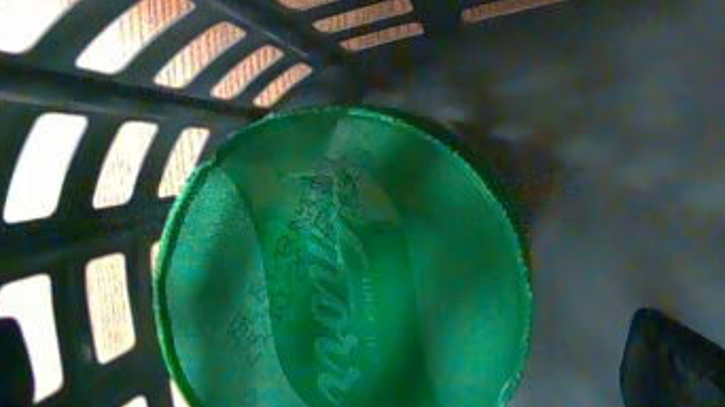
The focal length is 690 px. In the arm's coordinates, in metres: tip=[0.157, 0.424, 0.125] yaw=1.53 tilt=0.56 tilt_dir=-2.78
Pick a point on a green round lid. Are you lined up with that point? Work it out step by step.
Green round lid: pixel (344, 285)
Spot straight below the gripper: (355, 315)
Offset right in the image ≈ -0.002 m
Offset up in the image ≈ 0.005 m
Image right, in the arm's axes = (cos(yaw), sin(yaw)) = (cos(1.53), sin(1.53)) = (0.041, 0.999)
Image up, in the arm's axes = (-sin(yaw), cos(yaw)) = (-0.999, 0.041)
Move = offset right × image right + offset up × image up = -0.002 × (0.041, 0.999) + 0.005 × (-0.999, 0.041) = (-0.005, -0.002) m
Goal = tip + move = (0.157, 0.424) + (-0.005, -0.002) = (0.152, 0.422) m
Length of the move = √((-0.005)² + (-0.002)²) = 0.005 m
Lined up (within 0.02 m)? 0.005 < 0.02, so yes
